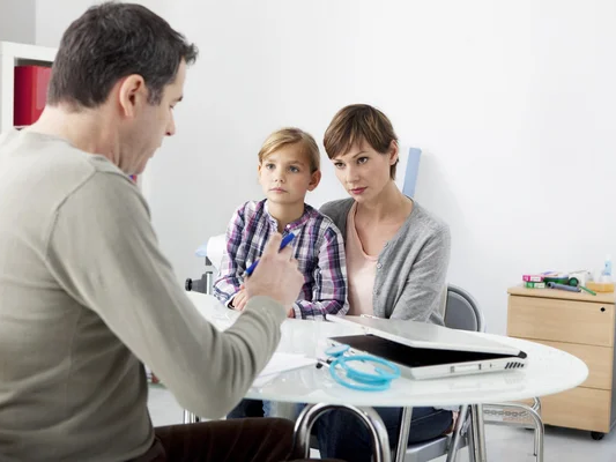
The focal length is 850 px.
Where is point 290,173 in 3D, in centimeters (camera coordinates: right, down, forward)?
(-5, -16, 235)

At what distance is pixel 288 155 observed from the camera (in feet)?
7.74

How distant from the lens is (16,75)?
3.57 m

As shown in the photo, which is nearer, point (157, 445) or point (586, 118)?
point (157, 445)

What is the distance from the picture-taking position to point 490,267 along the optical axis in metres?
4.27

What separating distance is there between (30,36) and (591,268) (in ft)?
9.55

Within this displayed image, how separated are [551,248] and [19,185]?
344cm

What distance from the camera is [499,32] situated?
4.20m

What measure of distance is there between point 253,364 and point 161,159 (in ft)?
12.9

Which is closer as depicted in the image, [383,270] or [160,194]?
[383,270]

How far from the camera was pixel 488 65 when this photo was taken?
4239 millimetres

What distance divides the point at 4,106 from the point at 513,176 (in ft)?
7.83

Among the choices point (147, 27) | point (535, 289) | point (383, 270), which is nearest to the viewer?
point (147, 27)

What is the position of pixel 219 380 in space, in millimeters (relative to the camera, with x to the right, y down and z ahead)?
(-115, 194, 1100)

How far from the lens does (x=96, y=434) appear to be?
3.78 feet

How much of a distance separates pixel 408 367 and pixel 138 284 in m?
0.61

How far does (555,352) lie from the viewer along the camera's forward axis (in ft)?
5.79

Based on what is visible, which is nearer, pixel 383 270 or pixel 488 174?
pixel 383 270

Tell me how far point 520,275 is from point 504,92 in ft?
3.00

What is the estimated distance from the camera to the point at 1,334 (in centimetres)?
108

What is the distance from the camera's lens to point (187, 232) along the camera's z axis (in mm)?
4942

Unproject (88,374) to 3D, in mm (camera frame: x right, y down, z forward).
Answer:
(-291, 191, 1128)

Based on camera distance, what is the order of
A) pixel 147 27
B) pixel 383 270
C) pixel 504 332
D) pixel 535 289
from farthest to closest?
1. pixel 504 332
2. pixel 535 289
3. pixel 383 270
4. pixel 147 27
